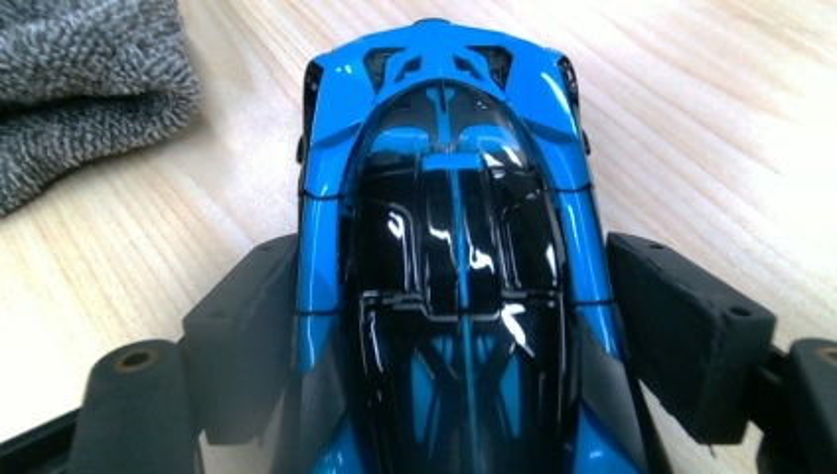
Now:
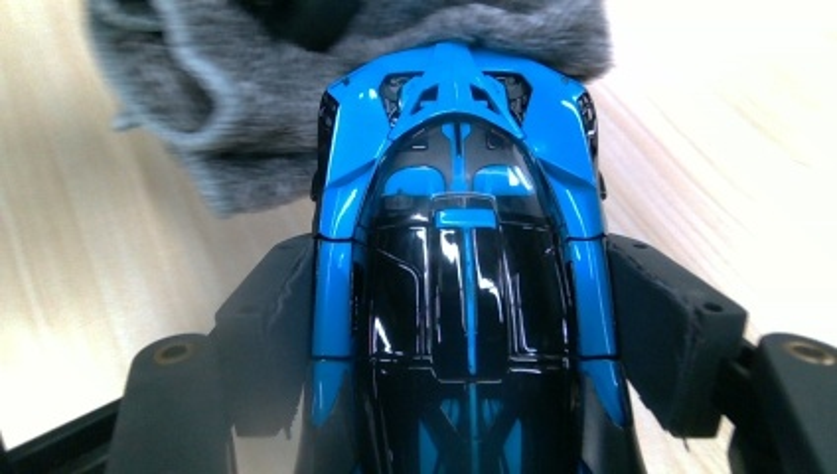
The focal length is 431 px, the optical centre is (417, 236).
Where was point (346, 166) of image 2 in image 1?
moved
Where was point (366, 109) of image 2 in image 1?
moved
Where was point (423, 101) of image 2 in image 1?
moved
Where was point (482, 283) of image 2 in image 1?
moved
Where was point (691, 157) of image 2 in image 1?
[600, 26]
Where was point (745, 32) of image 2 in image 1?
out of view
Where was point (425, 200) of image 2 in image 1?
moved
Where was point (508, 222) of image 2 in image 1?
moved
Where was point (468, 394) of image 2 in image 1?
moved
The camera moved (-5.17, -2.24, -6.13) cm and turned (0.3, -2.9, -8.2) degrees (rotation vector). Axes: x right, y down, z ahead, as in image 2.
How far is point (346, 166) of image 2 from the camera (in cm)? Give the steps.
Same point in image 1: it moved, so can't triangulate
Depth by eye ~ 8.6 cm
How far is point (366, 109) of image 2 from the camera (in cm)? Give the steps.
Same point in image 1: it moved, so can't triangulate
Depth by eye ~ 9.1 cm
